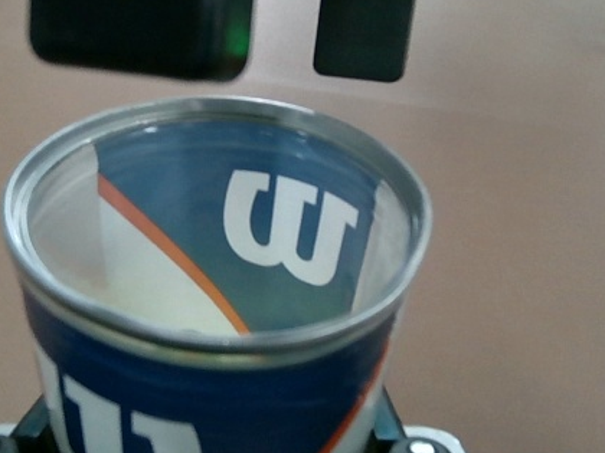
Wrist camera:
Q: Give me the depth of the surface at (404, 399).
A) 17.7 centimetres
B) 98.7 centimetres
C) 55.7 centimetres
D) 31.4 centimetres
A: D
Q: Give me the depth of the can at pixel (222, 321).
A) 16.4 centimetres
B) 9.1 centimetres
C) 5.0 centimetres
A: A
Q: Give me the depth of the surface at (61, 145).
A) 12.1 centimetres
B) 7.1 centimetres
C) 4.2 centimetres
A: A
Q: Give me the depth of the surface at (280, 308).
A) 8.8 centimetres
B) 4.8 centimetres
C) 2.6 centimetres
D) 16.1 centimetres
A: D
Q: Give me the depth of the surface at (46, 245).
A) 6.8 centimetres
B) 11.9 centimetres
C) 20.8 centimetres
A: B
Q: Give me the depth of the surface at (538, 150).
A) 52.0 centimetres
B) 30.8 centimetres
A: A
